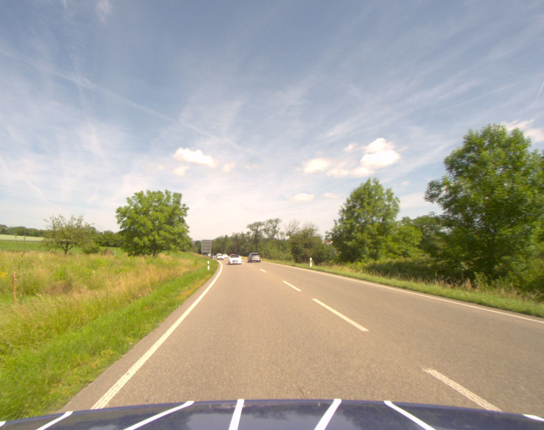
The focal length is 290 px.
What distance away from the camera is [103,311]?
7.20m

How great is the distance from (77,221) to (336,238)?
32092mm

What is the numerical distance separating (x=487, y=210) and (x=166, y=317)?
19302 millimetres

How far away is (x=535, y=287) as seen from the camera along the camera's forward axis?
43.1 ft

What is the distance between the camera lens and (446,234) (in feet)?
70.7

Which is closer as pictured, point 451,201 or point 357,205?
point 451,201

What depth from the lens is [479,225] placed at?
68.9 feet

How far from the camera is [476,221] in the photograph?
63.6ft

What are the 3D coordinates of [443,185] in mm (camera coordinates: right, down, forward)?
(12573, -1965, 23498)

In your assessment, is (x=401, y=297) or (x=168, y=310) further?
(x=401, y=297)

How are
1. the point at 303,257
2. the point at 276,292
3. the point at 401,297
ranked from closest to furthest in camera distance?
the point at 401,297 < the point at 276,292 < the point at 303,257

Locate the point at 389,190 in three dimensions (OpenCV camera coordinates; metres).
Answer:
(14.24, -2.73, 38.40)

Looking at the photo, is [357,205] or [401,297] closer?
[401,297]

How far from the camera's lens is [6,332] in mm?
4412

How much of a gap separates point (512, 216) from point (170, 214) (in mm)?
31769

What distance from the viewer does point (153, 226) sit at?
33105mm

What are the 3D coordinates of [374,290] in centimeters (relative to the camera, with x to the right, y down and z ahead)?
(420, 319, 1221)

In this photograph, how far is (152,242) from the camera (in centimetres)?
3690

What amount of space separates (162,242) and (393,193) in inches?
1099

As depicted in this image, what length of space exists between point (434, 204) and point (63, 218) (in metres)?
38.0

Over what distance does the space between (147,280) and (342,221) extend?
3088cm

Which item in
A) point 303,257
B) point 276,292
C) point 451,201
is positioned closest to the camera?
point 276,292

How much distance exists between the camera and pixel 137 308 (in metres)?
8.29
